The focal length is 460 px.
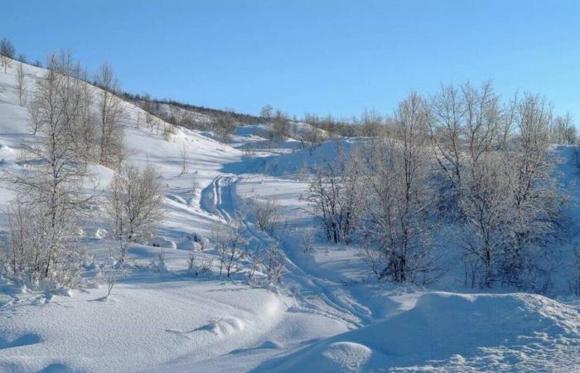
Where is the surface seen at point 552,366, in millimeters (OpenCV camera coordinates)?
(2505, 1722, 4395)

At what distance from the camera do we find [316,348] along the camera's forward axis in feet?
17.3

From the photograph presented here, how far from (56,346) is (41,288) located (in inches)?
83.8

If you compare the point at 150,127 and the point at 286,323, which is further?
the point at 150,127

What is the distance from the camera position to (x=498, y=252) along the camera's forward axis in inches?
512

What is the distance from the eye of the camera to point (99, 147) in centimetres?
2916

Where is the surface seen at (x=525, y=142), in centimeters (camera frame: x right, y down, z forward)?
(1038, -191, 2025)

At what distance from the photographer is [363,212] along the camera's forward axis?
15.6m

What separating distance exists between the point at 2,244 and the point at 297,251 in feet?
28.7

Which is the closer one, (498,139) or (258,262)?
(258,262)

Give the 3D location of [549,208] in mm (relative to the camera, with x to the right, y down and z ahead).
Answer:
(10208, 863, 18078)

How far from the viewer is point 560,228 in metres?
18.5

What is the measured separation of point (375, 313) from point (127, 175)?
358 inches

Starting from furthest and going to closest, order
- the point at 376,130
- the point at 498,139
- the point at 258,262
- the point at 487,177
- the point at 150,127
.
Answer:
the point at 150,127 → the point at 498,139 → the point at 376,130 → the point at 487,177 → the point at 258,262

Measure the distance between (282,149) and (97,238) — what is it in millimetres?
45296

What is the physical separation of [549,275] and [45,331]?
47.7ft

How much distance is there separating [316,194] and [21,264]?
1201cm

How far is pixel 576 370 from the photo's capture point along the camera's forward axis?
13.9ft

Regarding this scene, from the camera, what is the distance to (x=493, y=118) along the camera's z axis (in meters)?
22.8

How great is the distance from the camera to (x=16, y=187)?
12148 millimetres

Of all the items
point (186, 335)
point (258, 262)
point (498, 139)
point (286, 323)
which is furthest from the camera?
point (498, 139)

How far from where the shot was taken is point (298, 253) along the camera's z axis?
15070 millimetres

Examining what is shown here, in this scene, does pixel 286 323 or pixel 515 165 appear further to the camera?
pixel 515 165
